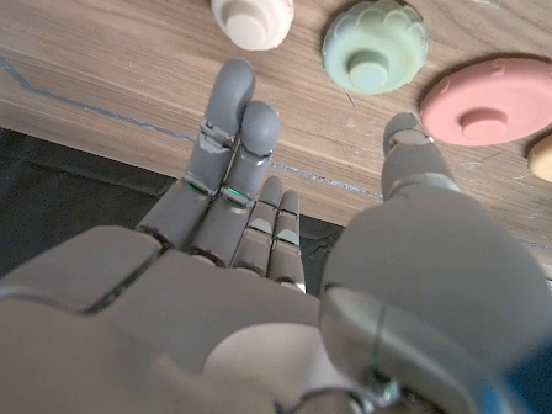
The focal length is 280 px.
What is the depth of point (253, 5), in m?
0.16
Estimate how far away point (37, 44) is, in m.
0.27
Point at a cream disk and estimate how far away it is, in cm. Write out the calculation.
Position in the image: (253, 8)
Opposite edges: (212, 11), (293, 11)
Size in pixels = 293 - 212 = 81 px
Real size ≈ 4.9 cm
Depth = focal length * real size / size in pixels = 280 * 4.9 / 81 = 16.9 cm
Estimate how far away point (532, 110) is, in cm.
18.2
